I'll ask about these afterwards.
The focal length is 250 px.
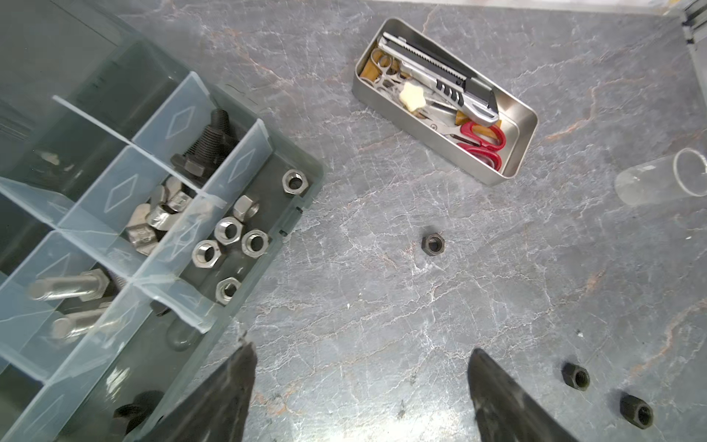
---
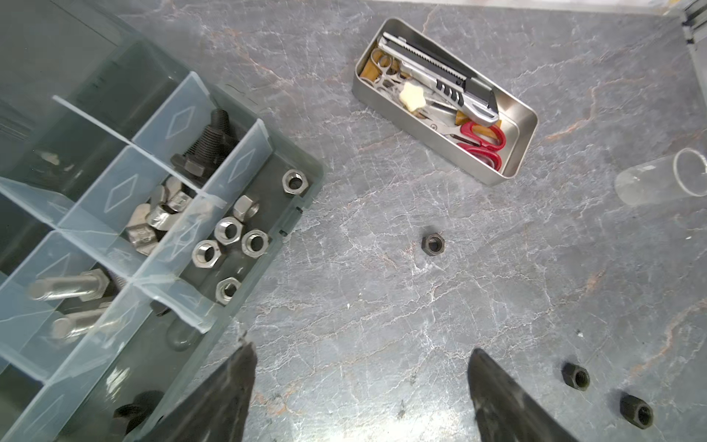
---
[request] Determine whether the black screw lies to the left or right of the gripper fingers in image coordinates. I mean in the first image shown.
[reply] Left
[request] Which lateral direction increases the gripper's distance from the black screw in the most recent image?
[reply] Right
